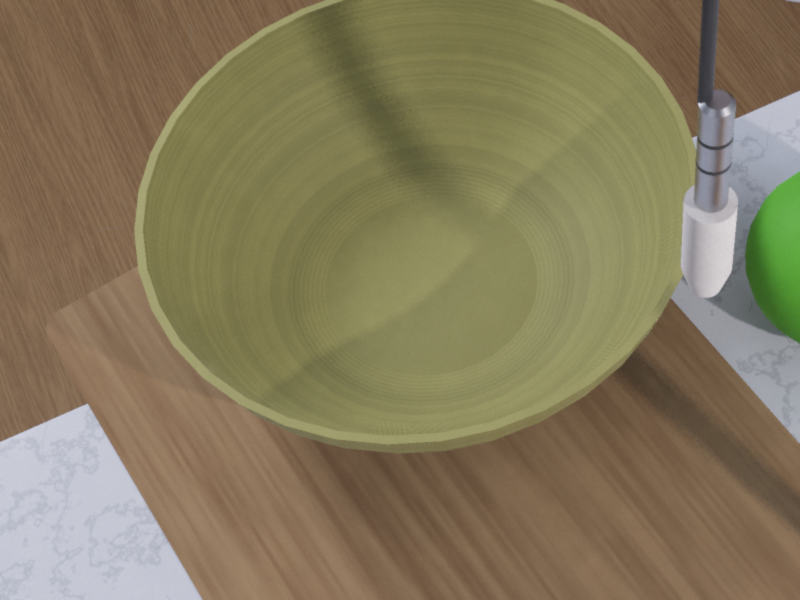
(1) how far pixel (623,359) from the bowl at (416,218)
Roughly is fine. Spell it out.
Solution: One hundred thirty-four millimetres
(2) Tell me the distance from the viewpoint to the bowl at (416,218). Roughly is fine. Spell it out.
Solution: Six hundred twenty-three millimetres
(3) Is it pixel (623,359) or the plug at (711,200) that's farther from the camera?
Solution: Pixel (623,359)
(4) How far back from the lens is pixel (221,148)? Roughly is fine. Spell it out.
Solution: Six hundred seven millimetres
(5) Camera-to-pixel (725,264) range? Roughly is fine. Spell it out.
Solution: Three hundred twelve millimetres
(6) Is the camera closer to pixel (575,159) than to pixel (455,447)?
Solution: No
